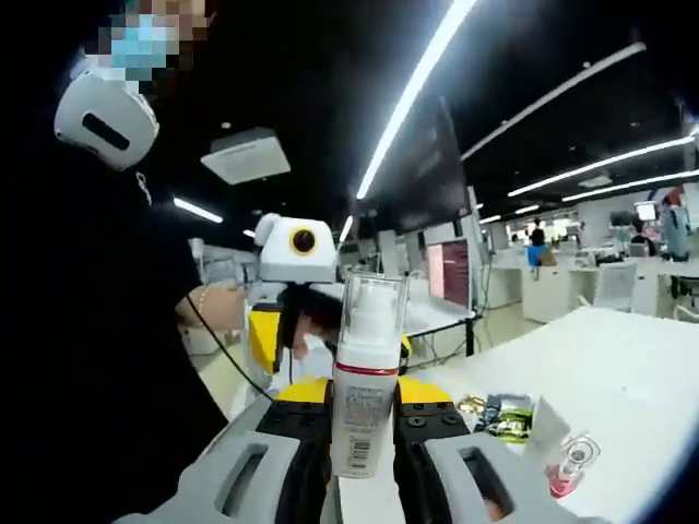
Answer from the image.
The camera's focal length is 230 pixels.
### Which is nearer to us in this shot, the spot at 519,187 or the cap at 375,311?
the cap at 375,311

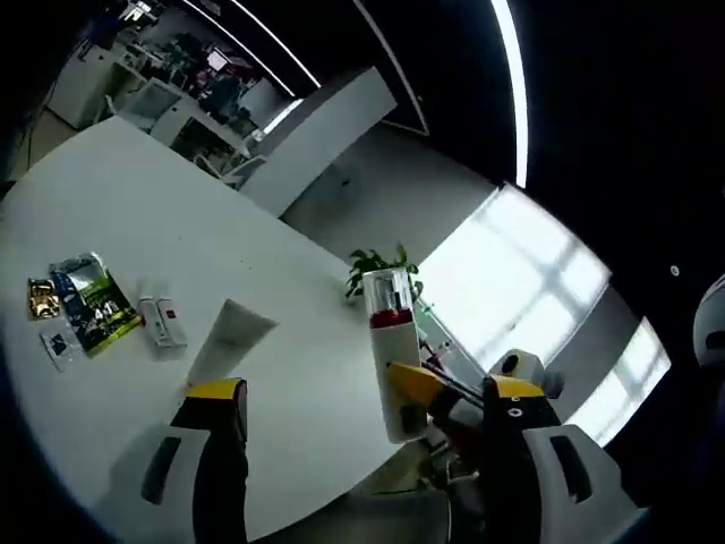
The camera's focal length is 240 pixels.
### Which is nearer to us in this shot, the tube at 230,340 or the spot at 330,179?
the tube at 230,340

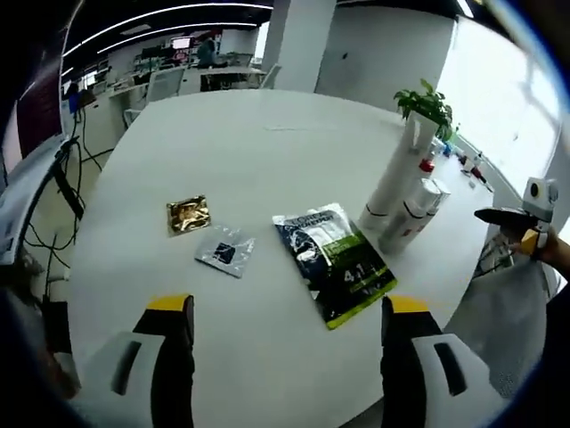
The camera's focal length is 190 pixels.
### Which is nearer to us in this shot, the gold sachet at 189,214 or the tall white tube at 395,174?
the tall white tube

